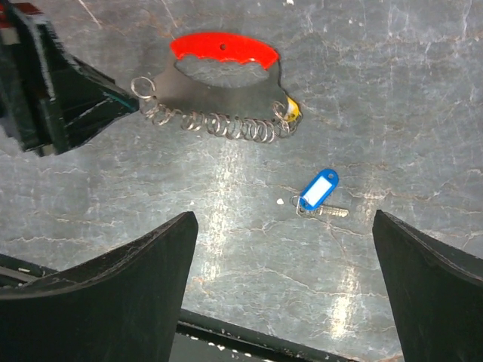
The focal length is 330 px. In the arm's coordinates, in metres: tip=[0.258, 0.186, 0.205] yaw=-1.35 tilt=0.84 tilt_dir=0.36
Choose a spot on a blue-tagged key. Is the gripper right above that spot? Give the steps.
Blue-tagged key: at (319, 188)
Going straight down, the gripper lands at: (314, 189)
Error right in the image ≈ 0.006 m
Error up in the image ≈ 0.001 m
Image right, in the arm's axes = (cos(yaw), sin(yaw)) = (cos(-1.35), sin(-1.35)) = (0.219, -0.976)
Image up, in the arm's axes = (-sin(yaw), cos(yaw)) = (0.976, 0.219)
Move = error right × image right + error up × image up = 0.006 × (0.219, -0.976) + 0.001 × (0.976, 0.219) = (0.002, -0.006) m
Goal = tip + move = (0.258, 0.186) + (0.002, -0.006) = (0.260, 0.180) m
Distance to move = √(0.002² + (-0.006)²) = 0.006 m
Lined up (within 0.02 m)? 0.006 < 0.02, so yes
